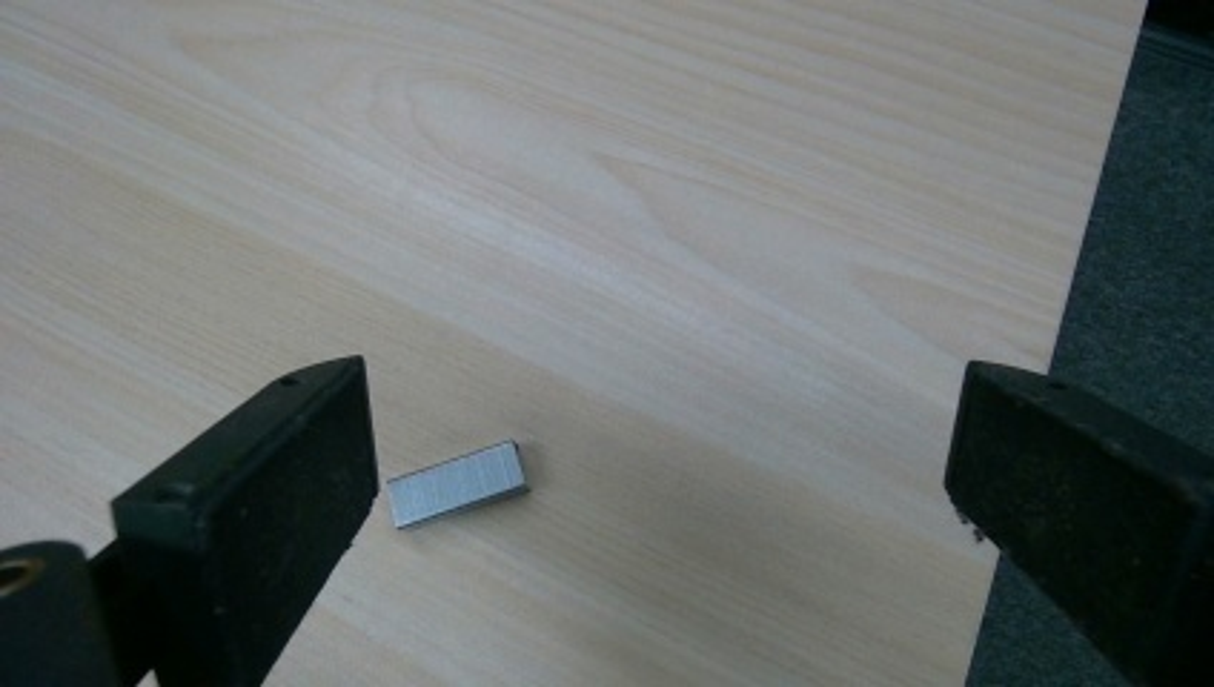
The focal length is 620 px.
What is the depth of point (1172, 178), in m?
0.901
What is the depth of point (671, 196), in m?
0.190
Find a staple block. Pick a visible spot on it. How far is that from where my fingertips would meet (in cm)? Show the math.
Where the fingertips would meet: at (654, 391), depth ≈ 11.2 cm
Staple block: at (456, 482), depth ≈ 15.5 cm
Forward = object depth − fingertip depth = 15.5 − 11.2 = 4.3 cm
Right of the fingertips ≈ -4.6 cm
Down from the fingertips ≈ 2.6 cm
Total distance = √(forward² + right² + down²) = √(4.3² + (-4.6)² + 2.6²) = 6.8 cm
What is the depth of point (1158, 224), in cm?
88.1
